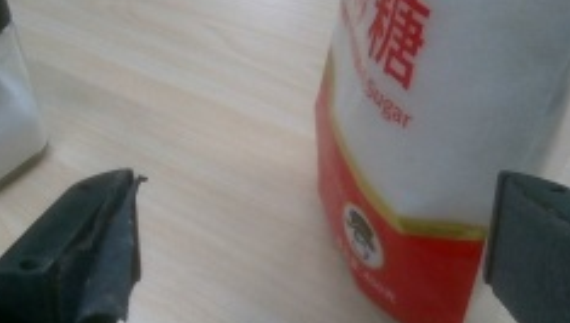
Along the viewing direction, how far away is point (568, 54) (cm)?
=> around 9.9 cm
Tell me how far it is between point (568, 54) and point (248, 66). I need it in cm.
=> around 23.7 cm
Need depth of point (556, 78) from the camera. I need it in cm.
=> around 10.3 cm
Figure out the depth difference between point (15, 8) and the closer point (248, 66)
I need it in cm.
=> around 5.2 cm
Quick one: depth of point (483, 193) (cm)?
=> around 12.7 cm
Report the depth value at point (100, 78). I need it in cm.
=> around 30.6 cm
Compute the depth of point (309, 32) in camera coordinates. I need it in cm.
=> around 35.5 cm
